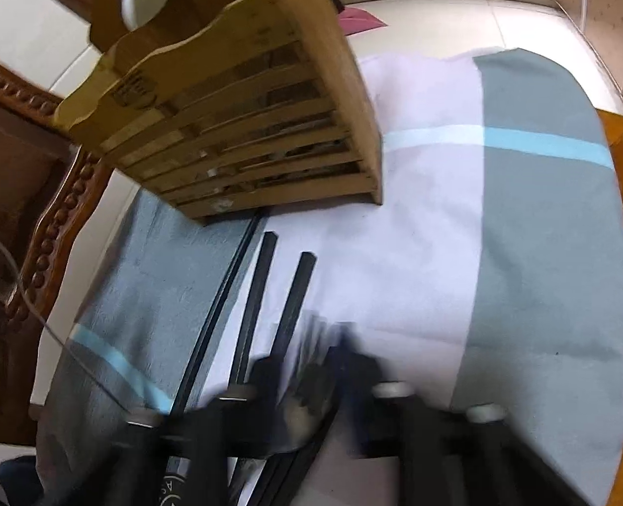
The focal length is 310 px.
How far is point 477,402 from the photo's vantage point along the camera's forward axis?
0.341 ft

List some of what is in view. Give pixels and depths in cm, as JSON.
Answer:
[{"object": "chopsticks", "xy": [291, 300], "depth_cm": 16.3}]

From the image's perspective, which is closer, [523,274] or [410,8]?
[523,274]

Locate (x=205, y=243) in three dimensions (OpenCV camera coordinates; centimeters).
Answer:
(-7.8, -0.7, 21.5)

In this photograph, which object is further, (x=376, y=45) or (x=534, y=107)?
(x=376, y=45)

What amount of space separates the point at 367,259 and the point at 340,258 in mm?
15

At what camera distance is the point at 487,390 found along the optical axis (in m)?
0.10

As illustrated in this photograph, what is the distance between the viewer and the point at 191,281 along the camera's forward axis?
0.673ft

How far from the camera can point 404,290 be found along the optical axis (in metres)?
0.14

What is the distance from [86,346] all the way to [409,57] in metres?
0.37

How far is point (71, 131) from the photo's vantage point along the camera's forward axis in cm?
11.5

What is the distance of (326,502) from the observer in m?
0.11

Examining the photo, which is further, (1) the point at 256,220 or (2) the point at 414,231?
(1) the point at 256,220

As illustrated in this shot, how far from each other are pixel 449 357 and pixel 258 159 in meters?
0.13

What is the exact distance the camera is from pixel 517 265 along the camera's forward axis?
4.65 inches

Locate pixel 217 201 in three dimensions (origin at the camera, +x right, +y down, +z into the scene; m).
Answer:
(-0.059, -0.032, 0.184)

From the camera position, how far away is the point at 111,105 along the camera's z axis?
0.338 ft

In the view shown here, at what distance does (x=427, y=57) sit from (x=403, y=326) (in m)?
0.21
